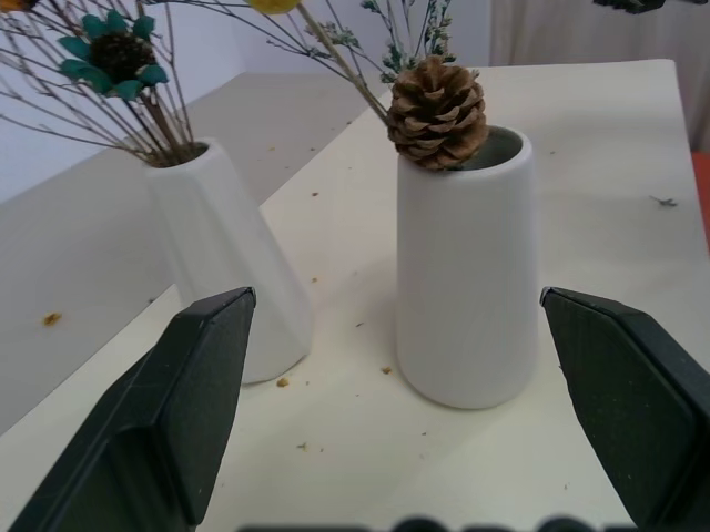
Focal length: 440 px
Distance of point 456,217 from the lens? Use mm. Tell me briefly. 172 mm from the camera.
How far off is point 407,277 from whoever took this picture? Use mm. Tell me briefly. Maybe 207 mm.
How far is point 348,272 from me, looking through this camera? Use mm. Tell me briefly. Looks like 341 mm.
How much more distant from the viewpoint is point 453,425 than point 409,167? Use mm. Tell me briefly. Something like 53 mm.
